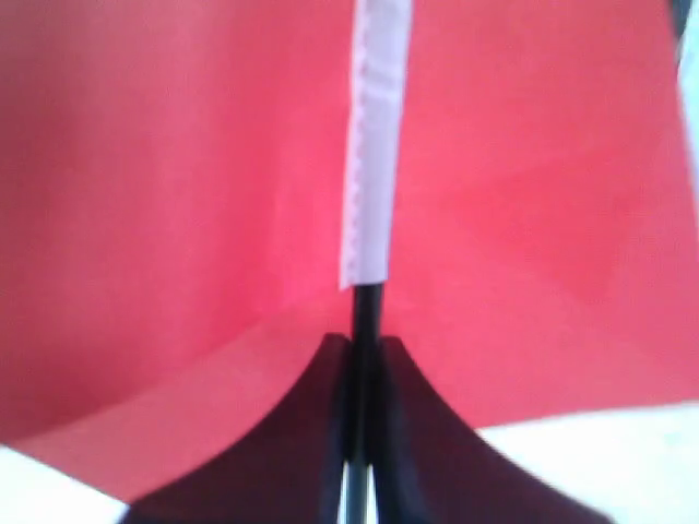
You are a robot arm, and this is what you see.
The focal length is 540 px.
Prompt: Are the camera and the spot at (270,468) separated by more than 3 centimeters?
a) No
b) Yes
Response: b) Yes

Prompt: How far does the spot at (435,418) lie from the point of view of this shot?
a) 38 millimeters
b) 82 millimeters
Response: b) 82 millimeters

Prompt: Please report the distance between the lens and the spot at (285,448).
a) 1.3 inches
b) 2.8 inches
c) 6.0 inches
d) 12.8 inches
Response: b) 2.8 inches

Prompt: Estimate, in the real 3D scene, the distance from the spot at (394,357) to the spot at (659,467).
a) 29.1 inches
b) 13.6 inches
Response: b) 13.6 inches

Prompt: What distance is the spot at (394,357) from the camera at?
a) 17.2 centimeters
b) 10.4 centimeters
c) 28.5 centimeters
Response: b) 10.4 centimeters

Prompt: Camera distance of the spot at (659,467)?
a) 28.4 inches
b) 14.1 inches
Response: b) 14.1 inches

